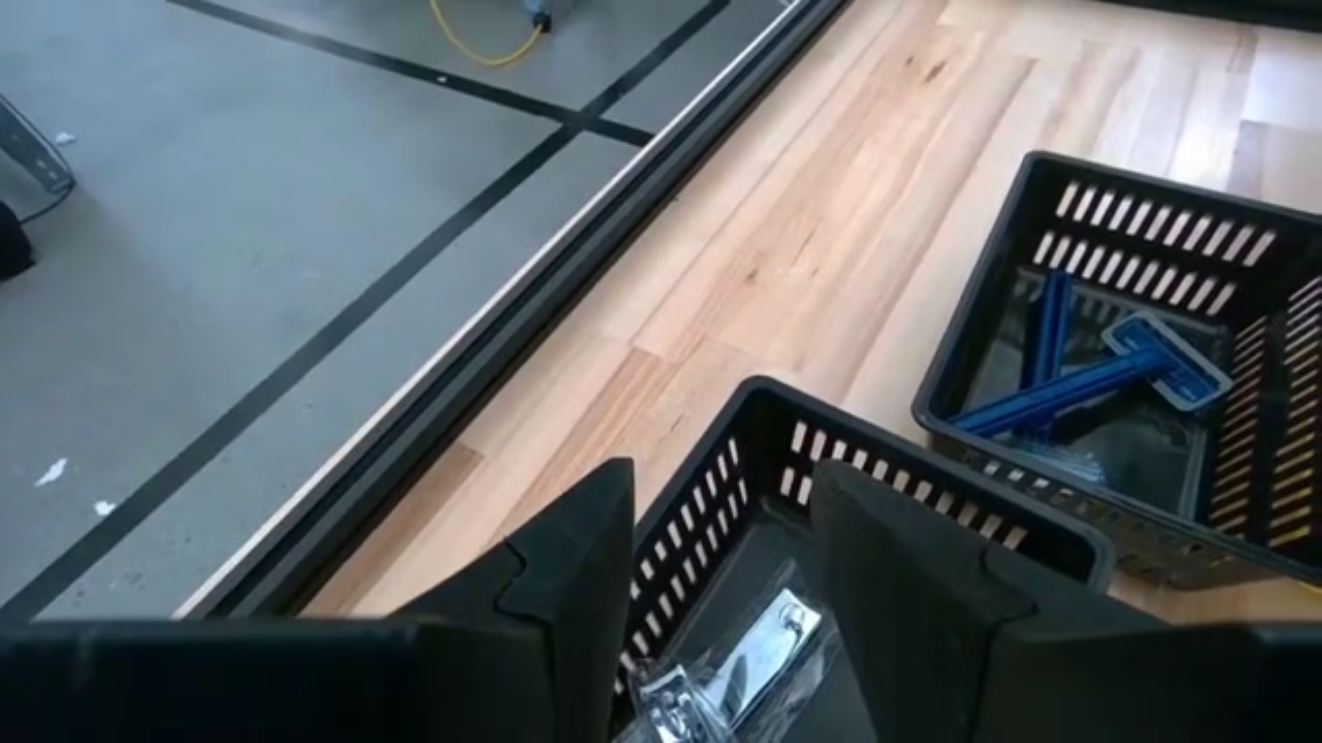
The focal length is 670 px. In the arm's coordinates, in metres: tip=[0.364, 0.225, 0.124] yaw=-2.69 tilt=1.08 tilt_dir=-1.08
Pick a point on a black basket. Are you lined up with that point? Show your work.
Black basket: pixel (1201, 256)
Where the gripper would land if lowered straight down: (737, 713)
Gap right in the picture ~ 0.199 m
Gap up in the picture ~ 0.156 m
Picture right, in the arm's axes = (cos(yaw), sin(yaw)) = (cos(-2.69), sin(-2.69)) = (-0.900, -0.436)
Picture up, in the arm's axes = (-sin(yaw), cos(yaw)) = (0.436, -0.900)
Move = gap right * picture right + gap up * picture up = 0.199 * (-0.900, -0.436) + 0.156 * (0.436, -0.900) = (-0.111, -0.227) m
Goal = tip + move = (0.364, 0.225) + (-0.111, -0.227) = (0.253, -0.002) m
Distance to move = sqrt((-0.111)**2 + (-0.227)**2) = 0.253 m
Lined up (within 0.02 m)? 0.253 >= 0.02, so no
